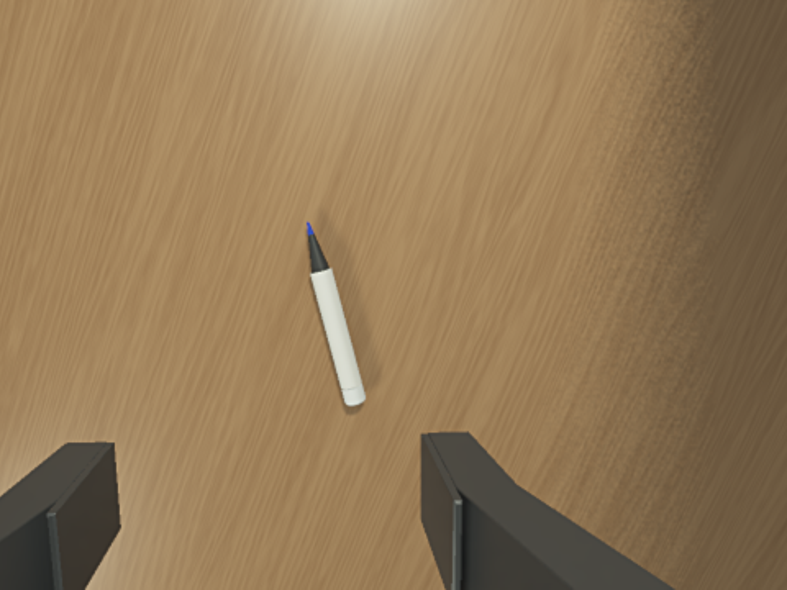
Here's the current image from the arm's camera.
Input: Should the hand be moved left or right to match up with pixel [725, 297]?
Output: Right.
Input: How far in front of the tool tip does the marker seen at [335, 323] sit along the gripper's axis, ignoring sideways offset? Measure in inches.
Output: Approx. 6.8 in.
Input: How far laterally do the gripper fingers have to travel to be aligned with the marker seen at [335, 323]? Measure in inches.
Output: 0.8 in to the right.
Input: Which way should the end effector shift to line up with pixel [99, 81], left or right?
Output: Left.
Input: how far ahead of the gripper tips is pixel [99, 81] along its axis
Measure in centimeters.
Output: Approx. 18.6 cm.
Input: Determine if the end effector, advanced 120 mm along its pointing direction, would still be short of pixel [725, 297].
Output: Yes.
